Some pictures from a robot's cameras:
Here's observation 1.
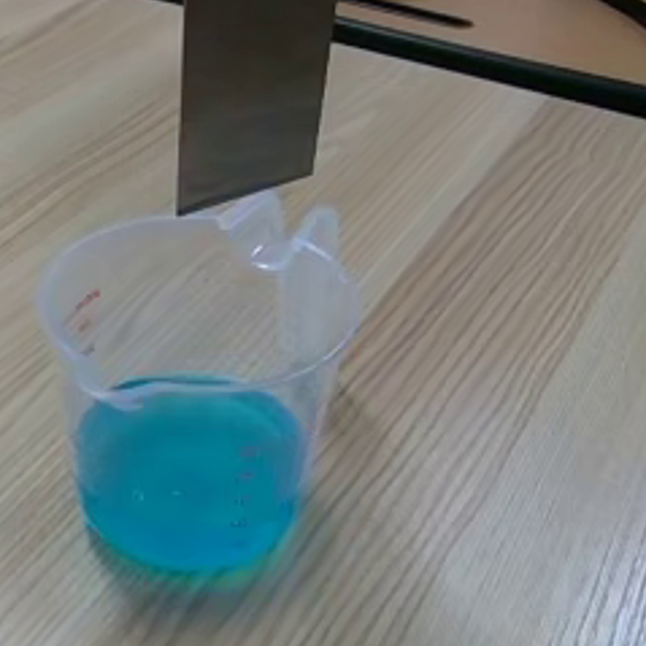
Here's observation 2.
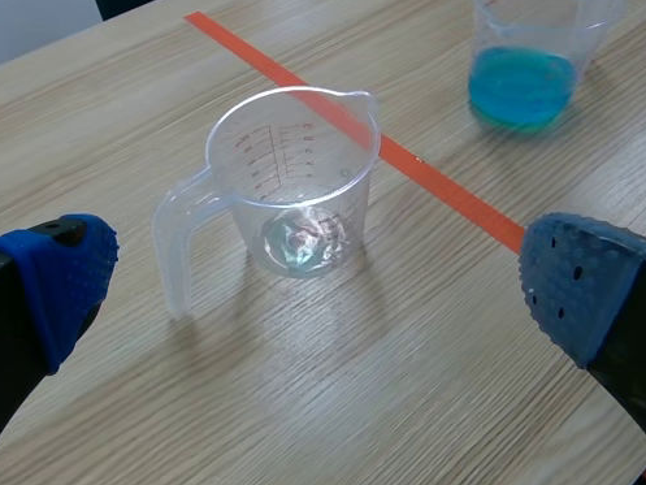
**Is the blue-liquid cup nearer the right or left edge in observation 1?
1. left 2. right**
1.

